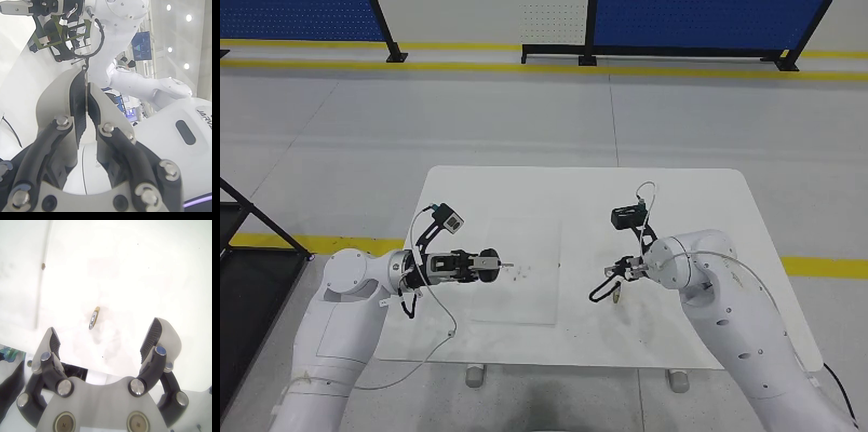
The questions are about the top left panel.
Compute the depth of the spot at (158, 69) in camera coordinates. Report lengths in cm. About 572.2 cm.
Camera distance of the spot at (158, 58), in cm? Roughly 555.1 cm from the viewpoint.
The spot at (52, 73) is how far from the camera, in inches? Depth: 98.1 in.
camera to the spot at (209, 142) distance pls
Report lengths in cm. That's 37.1 cm.
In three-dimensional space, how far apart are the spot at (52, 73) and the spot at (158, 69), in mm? About 4192 mm apart.
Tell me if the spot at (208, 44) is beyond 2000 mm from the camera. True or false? True.
